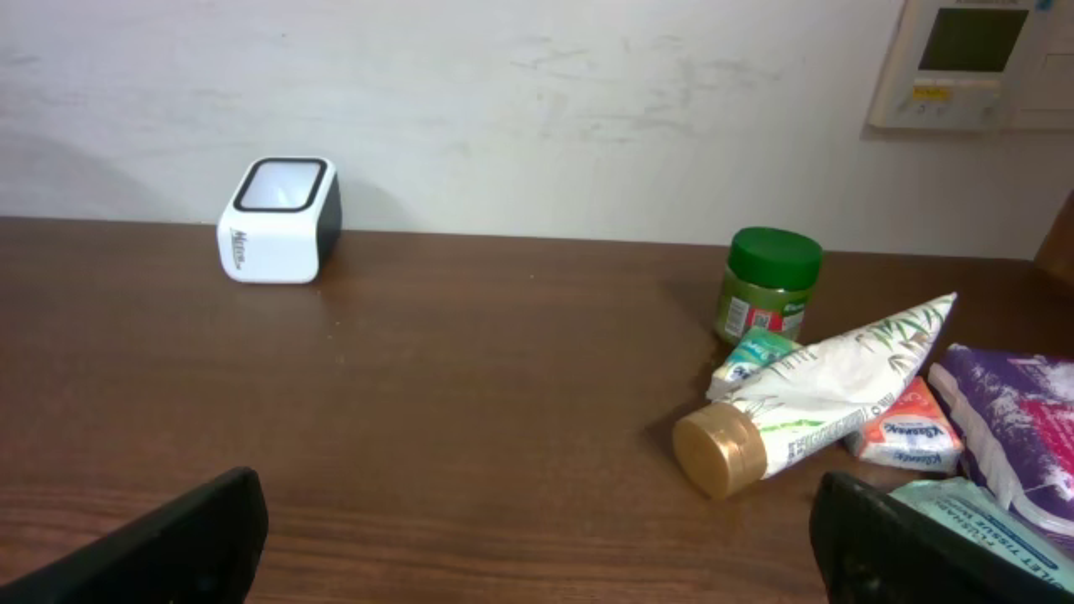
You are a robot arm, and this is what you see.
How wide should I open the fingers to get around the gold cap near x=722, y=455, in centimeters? approx. 4.7 centimeters
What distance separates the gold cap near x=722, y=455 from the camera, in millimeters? approx. 286 millimeters
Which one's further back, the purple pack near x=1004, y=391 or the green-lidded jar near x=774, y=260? the green-lidded jar
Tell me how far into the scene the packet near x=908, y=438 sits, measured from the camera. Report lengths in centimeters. approx. 32.3 centimeters
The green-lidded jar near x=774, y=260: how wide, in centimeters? approx. 6.3 centimeters
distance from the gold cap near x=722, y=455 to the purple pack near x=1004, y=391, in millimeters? approx. 178 millimeters
